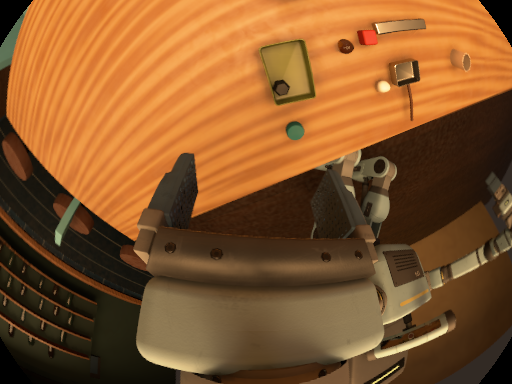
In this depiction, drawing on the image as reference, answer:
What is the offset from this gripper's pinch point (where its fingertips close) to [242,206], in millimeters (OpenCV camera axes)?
(-141, 157, 1670)

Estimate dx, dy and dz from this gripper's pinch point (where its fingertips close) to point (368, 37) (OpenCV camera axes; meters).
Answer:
(0.224, -0.303, 0.076)

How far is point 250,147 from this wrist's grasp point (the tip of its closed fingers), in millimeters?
336

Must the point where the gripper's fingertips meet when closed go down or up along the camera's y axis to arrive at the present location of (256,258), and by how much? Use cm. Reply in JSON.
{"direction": "down", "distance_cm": 3.3}

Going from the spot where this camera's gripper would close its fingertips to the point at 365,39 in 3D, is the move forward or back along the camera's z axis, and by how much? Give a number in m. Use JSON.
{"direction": "forward", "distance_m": 0.081}

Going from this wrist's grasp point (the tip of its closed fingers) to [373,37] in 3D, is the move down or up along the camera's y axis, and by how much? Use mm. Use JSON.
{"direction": "up", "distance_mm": 306}

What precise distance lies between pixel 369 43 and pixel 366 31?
27 mm

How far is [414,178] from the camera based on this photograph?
1515 millimetres

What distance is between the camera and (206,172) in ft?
1.663

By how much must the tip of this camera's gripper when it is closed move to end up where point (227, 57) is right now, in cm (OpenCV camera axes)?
(-6.1, -26.4, 15.4)

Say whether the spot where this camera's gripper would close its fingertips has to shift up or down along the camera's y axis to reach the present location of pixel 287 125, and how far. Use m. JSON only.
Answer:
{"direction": "up", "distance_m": 0.150}

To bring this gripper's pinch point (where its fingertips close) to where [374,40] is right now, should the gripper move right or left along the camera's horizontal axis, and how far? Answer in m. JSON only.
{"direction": "right", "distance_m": 0.240}

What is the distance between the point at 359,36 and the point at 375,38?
0.035m

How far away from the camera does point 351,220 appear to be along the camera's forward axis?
90 mm

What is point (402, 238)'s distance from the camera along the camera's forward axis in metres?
2.703

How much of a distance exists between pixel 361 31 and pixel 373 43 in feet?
0.116

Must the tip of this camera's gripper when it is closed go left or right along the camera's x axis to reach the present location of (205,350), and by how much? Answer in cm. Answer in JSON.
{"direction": "left", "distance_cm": 1.8}

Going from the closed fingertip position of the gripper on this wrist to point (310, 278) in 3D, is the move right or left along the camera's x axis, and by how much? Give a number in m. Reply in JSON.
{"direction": "right", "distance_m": 0.017}

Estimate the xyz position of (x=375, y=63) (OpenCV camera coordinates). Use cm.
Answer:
(27.6, -29.7, 26.6)

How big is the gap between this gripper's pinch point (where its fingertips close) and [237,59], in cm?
30.7
